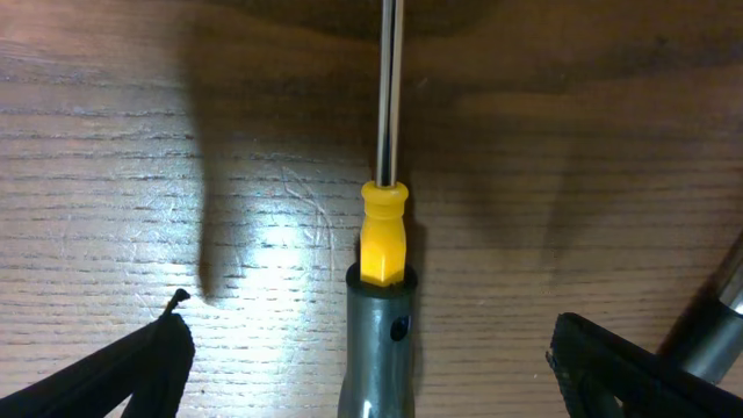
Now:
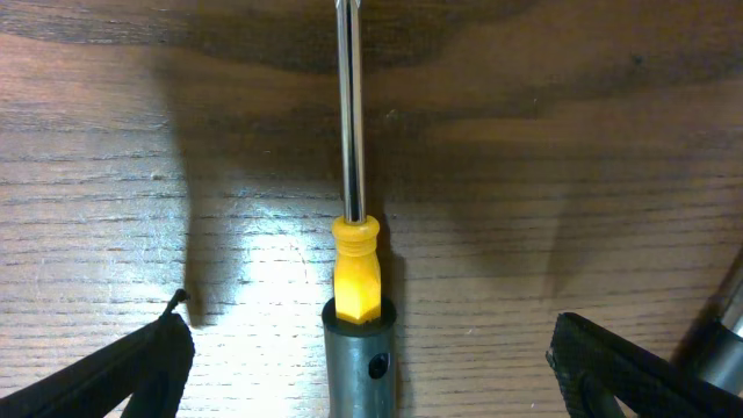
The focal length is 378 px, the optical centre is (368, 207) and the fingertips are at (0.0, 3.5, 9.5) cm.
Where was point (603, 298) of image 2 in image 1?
[610, 274]
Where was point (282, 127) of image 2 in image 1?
[317, 90]
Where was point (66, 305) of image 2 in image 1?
[90, 263]
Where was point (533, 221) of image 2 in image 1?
[550, 195]
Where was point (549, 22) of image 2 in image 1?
[583, 0]
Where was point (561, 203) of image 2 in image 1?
[577, 179]
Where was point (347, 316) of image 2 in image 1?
[372, 279]
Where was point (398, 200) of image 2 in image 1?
[424, 169]
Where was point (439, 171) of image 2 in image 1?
[464, 142]
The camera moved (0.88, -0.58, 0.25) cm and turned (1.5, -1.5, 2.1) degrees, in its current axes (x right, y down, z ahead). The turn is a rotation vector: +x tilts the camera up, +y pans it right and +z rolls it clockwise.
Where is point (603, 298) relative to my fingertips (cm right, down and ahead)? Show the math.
Match in image 1: (610, 274)
Lens distortion: small
With the camera's turn undone = (610, 274) rotated by (-1.5, 1.5, -2.1) degrees = (628, 276)
Shift in x = 628 − 603 = 25 px
Pixels from centre = 628 − 368 = 260 px
Depth = (focal length × move right − pixels from centre × move ahead) / shift = (378 × 0.88 − 260 × 0.25) / 25 = (332.64 − 65) / 25 = 267.64 / 25 = 10.7 cm
Right of the camera = (x − centre x) × depth / focal length = (603 − 368) × 10.7 / 378 = 6.7 cm
Down from the camera = (y − centre y) × depth / focal length = (298 − 207) × 10.7 / 378 = 2.6 cm
Offset = (right, down, depth) − fingertips = (6.7, 2.6, 10.7) − (0.0, 3.5, 9.5) = (6.7, -0.9, 1.2) cm
Would closing now pinch that exact spot? no
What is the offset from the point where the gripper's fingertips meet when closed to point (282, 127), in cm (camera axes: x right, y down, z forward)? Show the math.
Match in image 1: (317, 90)
Lens distortion: small
With the camera's turn undone = (317, 90) rotated by (-1.5, 1.5, -2.1) degrees = (323, 103)
Shift in x = 323 − 282 = 41 px
Pixels from centre = 323 − 368 = -45 px
Depth = (focal length × move right − pixels from centre × move ahead) / shift = (378 × 0.88 − (-45) × 0.25) / 41 = (332.64 − (-11.25)) / 41 = 343.89 / 41 = 8.4 cm
Right of the camera = (x − centre x) × depth / focal length = (282 − 368) × 8.4 / 378 = -1.9 cm
Down from the camera = (y − centre y) × depth / focal length = (127 − 207) × 8.4 / 378 = -1.8 cm
Offset = (right, down, depth) − fingertips = (-1.9, -1.8, 8.4) − (0.0, 3.5, 9.5) = (-1.9, -5.3, -1.1) cm
Would closing now pinch that exact spot? no
